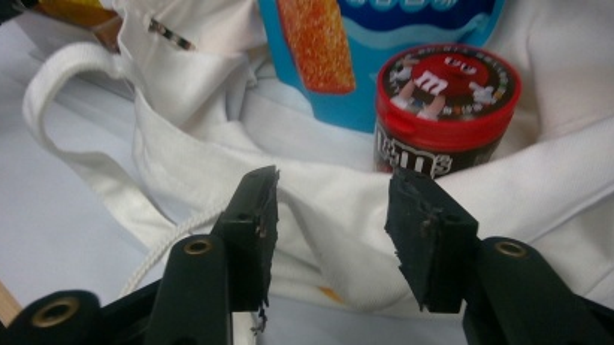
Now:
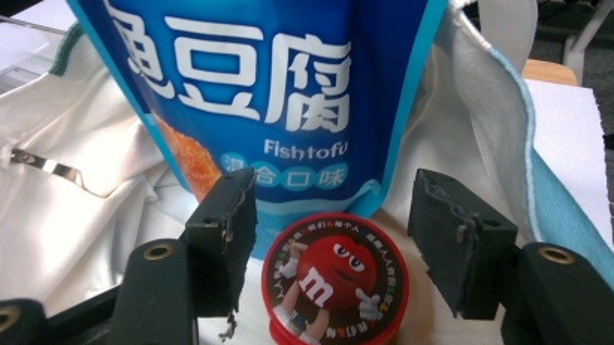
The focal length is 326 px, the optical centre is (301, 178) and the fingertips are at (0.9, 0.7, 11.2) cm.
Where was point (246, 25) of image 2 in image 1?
out of view
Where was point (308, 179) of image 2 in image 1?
out of view
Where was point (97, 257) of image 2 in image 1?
[216, 107]
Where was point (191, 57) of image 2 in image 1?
out of view
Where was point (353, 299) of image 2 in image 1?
[467, 89]
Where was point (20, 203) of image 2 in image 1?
[153, 65]
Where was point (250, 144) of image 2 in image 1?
out of view
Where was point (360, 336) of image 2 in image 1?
[477, 114]
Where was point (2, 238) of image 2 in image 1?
[144, 82]
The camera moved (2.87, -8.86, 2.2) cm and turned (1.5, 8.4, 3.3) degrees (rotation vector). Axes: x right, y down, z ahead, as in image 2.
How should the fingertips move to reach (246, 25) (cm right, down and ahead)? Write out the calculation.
Same point in image 1: out of view, so can't triangulate
Depth by eye ≈ 11.3 cm
Right of the camera = (x - centre x) × depth / focal length = (246 - 301) × 11.3 / 326 = -1.9 cm
Down from the camera = (y - centre y) × depth / focal length = (25 - 178) × 11.3 / 326 = -5.3 cm
Offset = (right, down, depth) - fingertips = (-1.9, -5.3, 11.3) - (0.9, 0.7, 11.2) = (-2.8, -6.0, 0.1) cm
Between the fingers? no
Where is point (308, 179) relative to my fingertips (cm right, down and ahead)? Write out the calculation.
Same point in image 1: out of view, so can't triangulate
Depth by eye ≈ 14.5 cm
Right of the camera = (x - centre x) × depth / focal length = (308 - 301) × 14.5 / 326 = 0.3 cm
Down from the camera = (y - centre y) × depth / focal length = (179 - 178) × 14.5 / 326 = 0.0 cm
Offset = (right, down, depth) - fingertips = (0.3, 0.0, 14.5) - (0.9, 0.7, 11.2) = (-0.6, -0.7, 3.3) cm
Between the fingers? no
